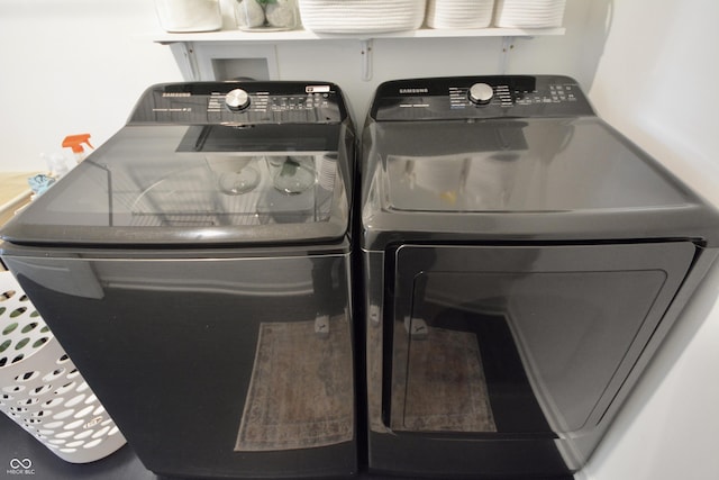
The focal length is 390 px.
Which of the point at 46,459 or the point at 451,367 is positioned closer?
the point at 451,367

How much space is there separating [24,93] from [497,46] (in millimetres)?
1753

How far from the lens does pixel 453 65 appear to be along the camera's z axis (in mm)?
1373

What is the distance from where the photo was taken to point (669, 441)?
0.89 m

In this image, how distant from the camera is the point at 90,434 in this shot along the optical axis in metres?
1.32

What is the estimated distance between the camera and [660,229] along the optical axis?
2.33 feet

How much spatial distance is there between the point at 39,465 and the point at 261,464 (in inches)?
33.4

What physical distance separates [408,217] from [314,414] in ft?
2.13

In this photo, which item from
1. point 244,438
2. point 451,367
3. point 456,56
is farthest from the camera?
point 456,56

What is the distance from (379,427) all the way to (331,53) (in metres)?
1.21

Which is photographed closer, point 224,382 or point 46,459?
point 224,382

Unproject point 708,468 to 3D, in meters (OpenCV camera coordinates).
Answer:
(0.68, 0.44, 0.76)

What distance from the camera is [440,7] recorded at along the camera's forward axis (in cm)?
111

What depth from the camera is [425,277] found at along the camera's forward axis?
30.5 inches

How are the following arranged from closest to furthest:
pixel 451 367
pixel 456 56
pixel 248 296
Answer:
pixel 248 296, pixel 451 367, pixel 456 56

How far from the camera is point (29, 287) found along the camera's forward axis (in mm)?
812

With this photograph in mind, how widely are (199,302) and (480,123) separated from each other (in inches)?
34.0

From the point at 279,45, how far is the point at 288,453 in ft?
4.34

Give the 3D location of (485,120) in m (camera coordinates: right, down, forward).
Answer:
(0.36, -0.34, 1.11)

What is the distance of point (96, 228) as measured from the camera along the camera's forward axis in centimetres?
76

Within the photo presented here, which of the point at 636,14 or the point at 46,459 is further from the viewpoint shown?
the point at 46,459

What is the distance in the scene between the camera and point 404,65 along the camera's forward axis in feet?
4.51

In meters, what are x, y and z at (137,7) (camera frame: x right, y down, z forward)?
(-0.74, -0.78, 1.30)
